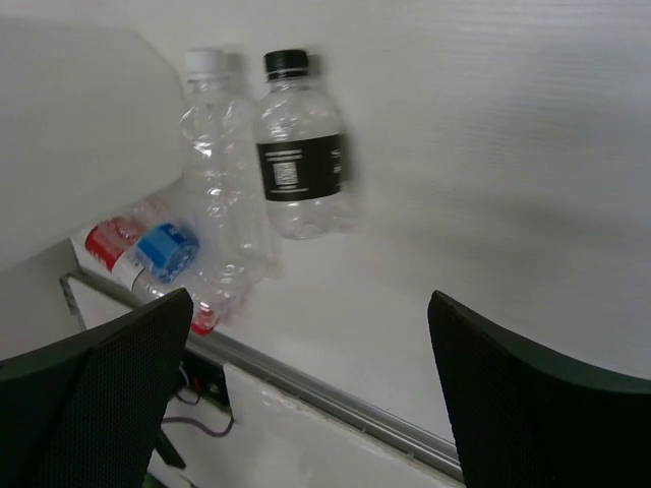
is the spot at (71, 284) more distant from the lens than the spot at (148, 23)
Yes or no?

yes

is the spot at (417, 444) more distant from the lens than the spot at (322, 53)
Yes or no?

yes

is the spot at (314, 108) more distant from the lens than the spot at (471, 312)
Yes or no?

yes

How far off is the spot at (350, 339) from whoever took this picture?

Roughly 412 mm.

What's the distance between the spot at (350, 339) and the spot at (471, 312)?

Approximately 303 mm.

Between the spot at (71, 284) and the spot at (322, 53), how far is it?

Somewhere around 695 mm.

